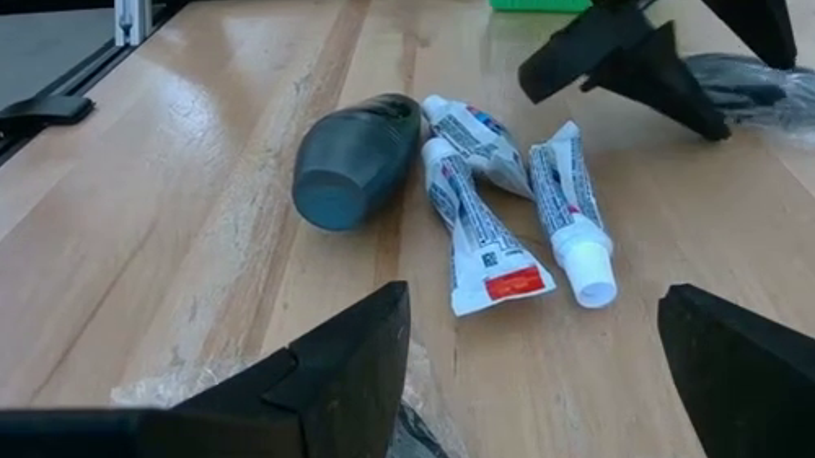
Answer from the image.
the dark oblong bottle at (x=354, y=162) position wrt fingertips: Left by 2.4 inches, up by 0.0 inches, forward by 4.2 inches.
